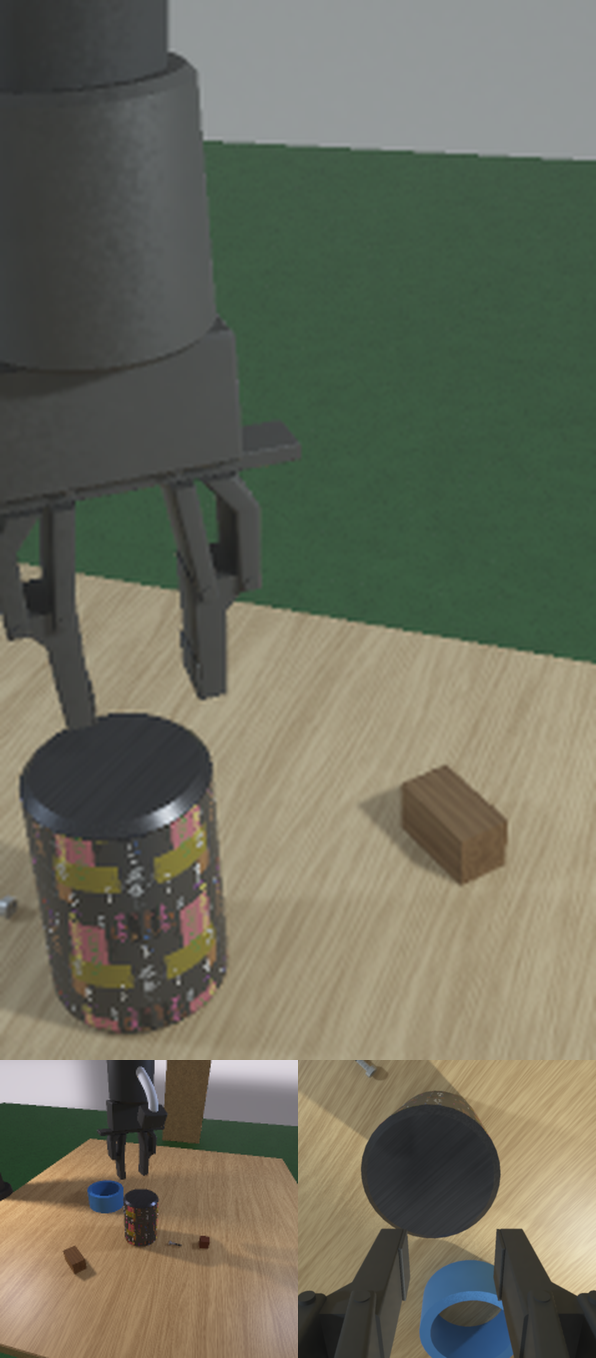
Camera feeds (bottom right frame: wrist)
<question>Which way and how far, horizontally and vertically, to line the fingers up with the roll of tape?</question>
<answer>Shift it 0.1 inches to the right and 7.3 inches down.</answer>
<question>What's the forward offset of the roll of tape from the fingertips along the tool axis?</question>
<answer>The roll of tape: 5.3 inches.</answer>
